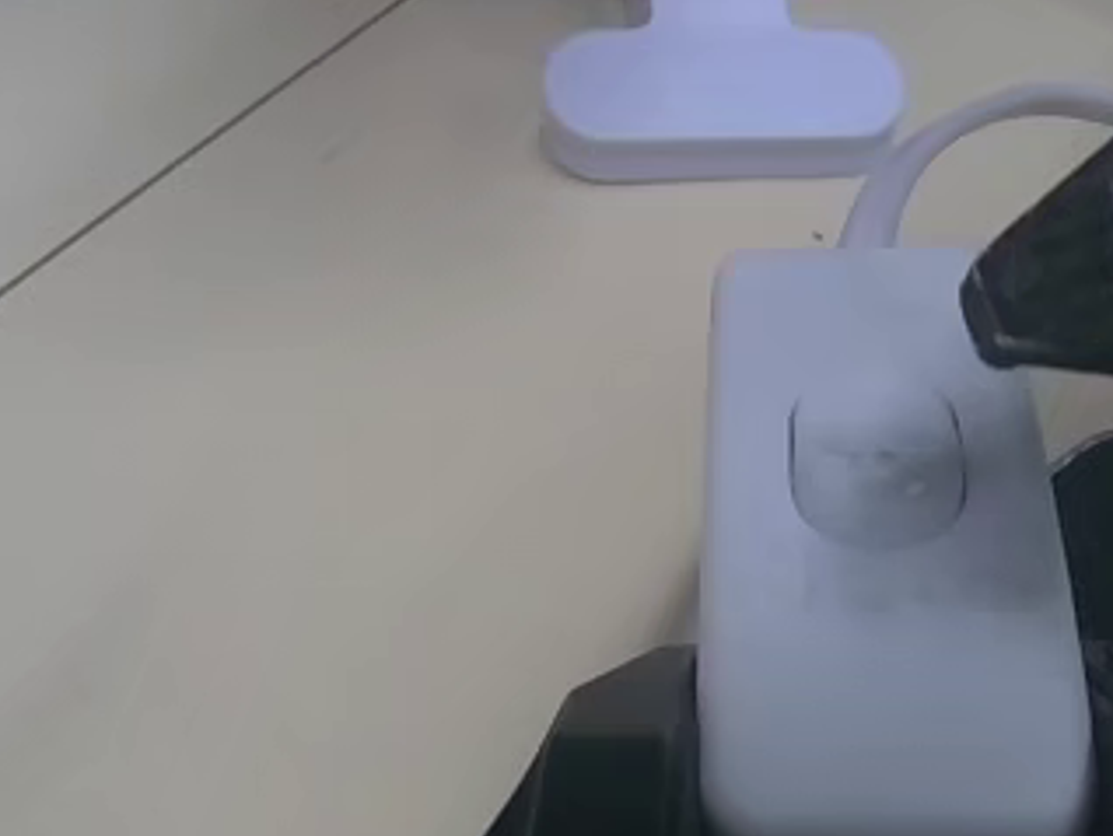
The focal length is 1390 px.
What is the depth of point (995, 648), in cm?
8.4
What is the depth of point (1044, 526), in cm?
8.9
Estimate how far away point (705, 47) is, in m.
0.274
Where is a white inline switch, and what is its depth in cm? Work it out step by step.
Position in the image: (890, 645)
Opposite edges: (705, 580), (1065, 580)
Apparent span = 1065 - 705 = 360 px
Physical span ≈ 2.3 cm
Depth = focal length * physical span / apparent span = 1390 * 2.3 / 360 = 8.9 cm
